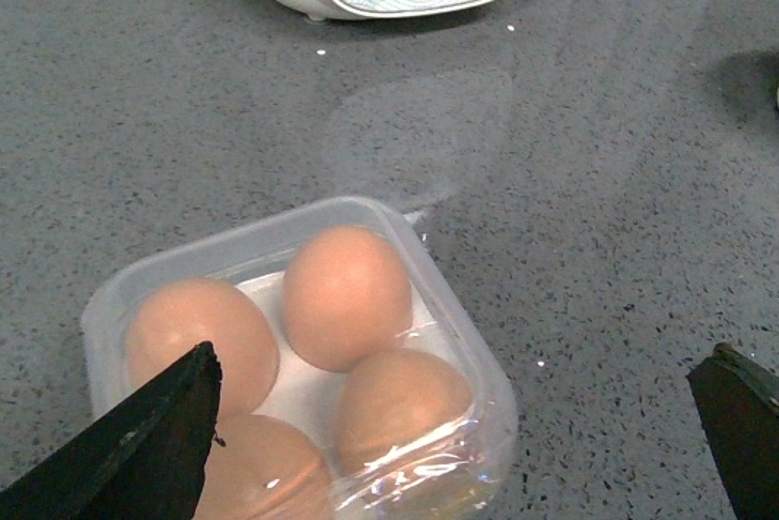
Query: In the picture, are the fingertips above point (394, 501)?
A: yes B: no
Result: A: yes
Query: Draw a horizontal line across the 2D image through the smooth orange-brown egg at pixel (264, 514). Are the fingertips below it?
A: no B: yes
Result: A: no
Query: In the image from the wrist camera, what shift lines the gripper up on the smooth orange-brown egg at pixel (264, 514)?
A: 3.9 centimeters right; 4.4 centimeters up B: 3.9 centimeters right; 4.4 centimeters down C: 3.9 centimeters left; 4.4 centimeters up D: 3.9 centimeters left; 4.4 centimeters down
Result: D: 3.9 centimeters left; 4.4 centimeters down
